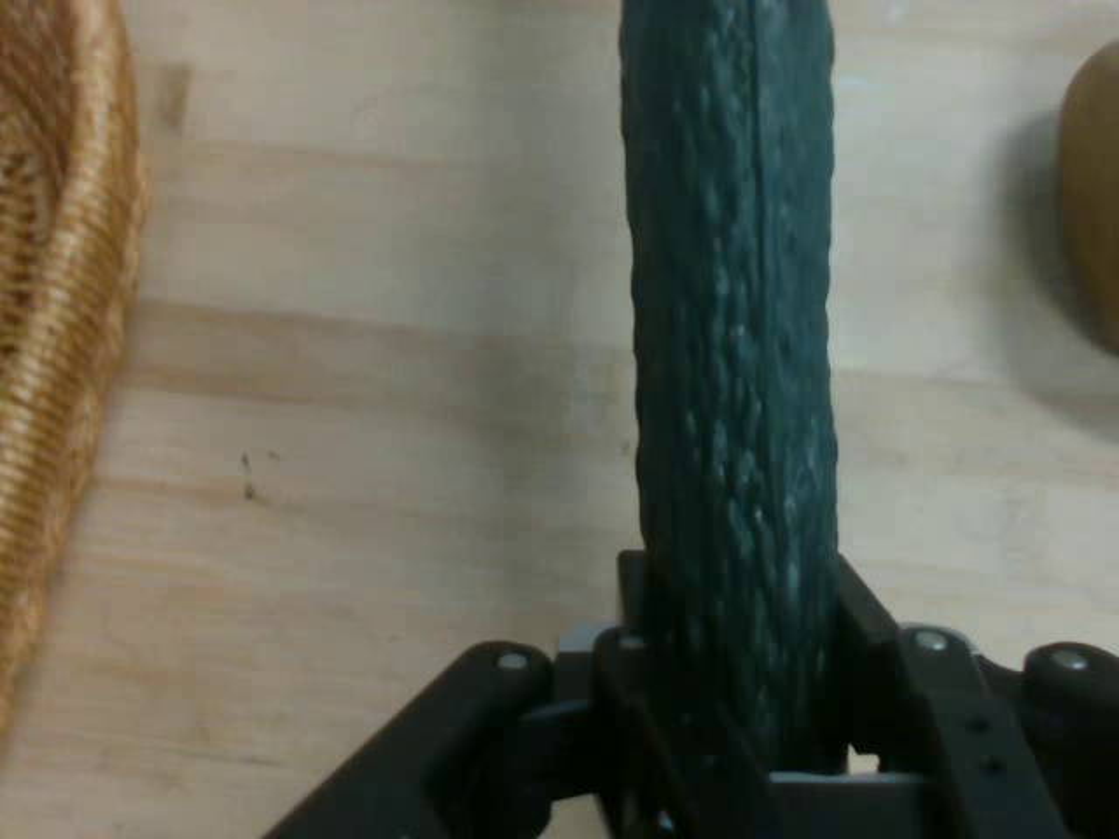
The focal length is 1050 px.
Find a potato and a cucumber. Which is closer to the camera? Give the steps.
Potato: pixel (1093, 193), depth: about 24.0 cm
Cucumber: pixel (731, 385), depth: about 14.2 cm
Depths: 14.2 < 24.0
Answer: cucumber
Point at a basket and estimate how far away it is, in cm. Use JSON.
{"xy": [55, 331], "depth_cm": 20.9}
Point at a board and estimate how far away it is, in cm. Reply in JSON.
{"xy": [387, 455], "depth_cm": 25.9}
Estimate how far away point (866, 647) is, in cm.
14.0
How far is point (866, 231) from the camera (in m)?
0.269
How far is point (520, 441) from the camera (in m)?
0.259
